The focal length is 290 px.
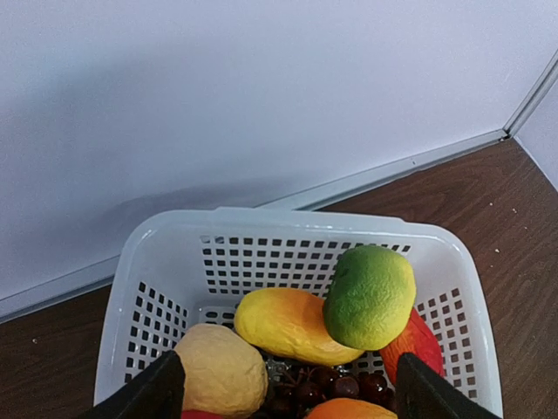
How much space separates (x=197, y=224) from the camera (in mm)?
197

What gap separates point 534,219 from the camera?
39.0 cm

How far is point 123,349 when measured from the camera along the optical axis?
0.15m

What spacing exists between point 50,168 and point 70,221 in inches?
2.48

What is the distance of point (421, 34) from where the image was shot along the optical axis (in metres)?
0.22

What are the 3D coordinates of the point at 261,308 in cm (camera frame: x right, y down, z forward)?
(-1.8, 6.7, 21.0)

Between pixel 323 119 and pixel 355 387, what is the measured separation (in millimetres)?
232

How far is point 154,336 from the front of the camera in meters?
0.19

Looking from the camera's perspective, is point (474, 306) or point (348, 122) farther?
point (348, 122)

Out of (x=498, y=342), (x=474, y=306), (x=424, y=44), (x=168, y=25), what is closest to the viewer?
(x=168, y=25)

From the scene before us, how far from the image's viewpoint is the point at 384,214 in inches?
13.80

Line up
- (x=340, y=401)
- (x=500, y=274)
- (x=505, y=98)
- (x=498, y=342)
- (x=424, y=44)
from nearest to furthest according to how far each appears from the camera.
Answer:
(x=340, y=401), (x=424, y=44), (x=498, y=342), (x=500, y=274), (x=505, y=98)

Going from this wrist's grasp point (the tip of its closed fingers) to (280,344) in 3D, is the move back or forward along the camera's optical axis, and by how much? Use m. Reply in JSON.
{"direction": "forward", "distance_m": 0.108}

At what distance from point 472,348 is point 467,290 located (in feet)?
0.15

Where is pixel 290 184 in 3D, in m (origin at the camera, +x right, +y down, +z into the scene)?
(0.005, -0.038, 0.332)

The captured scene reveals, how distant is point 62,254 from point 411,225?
0.32 m

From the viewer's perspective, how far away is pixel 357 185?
14.70 inches

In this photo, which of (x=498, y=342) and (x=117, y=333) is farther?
(x=498, y=342)

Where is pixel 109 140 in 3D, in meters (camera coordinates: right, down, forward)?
(-0.124, -0.055, 0.175)

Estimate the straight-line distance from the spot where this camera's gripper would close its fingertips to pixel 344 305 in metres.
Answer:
0.08

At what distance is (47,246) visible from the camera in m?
0.21

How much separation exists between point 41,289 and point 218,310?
21.0cm

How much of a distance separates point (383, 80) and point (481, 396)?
0.943 feet

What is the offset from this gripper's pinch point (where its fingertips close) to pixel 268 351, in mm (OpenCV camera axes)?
(-14, 47, 114)

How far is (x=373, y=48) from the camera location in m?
0.22

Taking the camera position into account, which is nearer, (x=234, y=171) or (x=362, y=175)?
(x=234, y=171)

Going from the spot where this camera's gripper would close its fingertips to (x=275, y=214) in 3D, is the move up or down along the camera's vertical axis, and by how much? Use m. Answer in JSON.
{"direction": "up", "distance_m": 0.056}
